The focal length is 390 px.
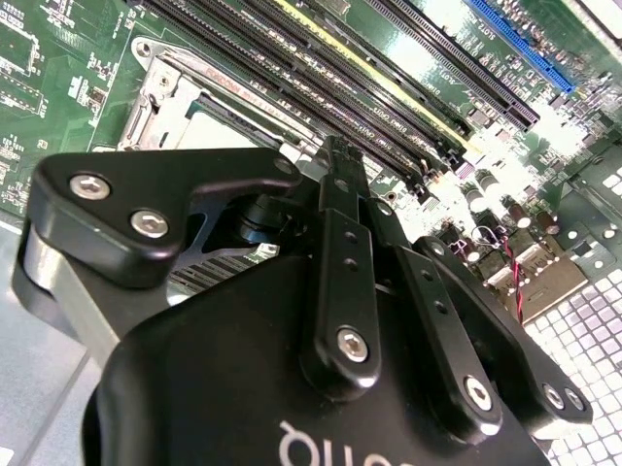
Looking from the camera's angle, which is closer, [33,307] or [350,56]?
[33,307]

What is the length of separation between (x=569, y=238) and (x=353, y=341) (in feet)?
0.547

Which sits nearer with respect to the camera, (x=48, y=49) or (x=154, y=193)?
(x=154, y=193)

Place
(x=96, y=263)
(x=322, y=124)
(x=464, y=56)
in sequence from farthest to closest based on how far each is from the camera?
(x=322, y=124) → (x=464, y=56) → (x=96, y=263)

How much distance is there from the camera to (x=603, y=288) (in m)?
0.168

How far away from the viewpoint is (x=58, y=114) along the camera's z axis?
6.80 inches

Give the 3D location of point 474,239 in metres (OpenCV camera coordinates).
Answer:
(0.087, 0.004, 0.203)

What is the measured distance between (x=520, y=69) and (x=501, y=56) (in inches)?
0.40

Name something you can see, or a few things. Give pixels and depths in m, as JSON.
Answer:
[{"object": "socket", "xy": [186, 111], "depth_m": 0.163}]

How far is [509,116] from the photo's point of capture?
159mm

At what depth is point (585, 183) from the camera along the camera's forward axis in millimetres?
179

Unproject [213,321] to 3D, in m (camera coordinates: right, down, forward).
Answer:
(-0.017, 0.016, 0.068)

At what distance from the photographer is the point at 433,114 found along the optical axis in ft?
0.544

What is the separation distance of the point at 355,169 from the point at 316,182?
0.91 inches

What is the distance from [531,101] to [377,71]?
0.224 ft

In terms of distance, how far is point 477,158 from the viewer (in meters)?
0.169

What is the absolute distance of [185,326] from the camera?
0.210 ft

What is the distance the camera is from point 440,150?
171mm
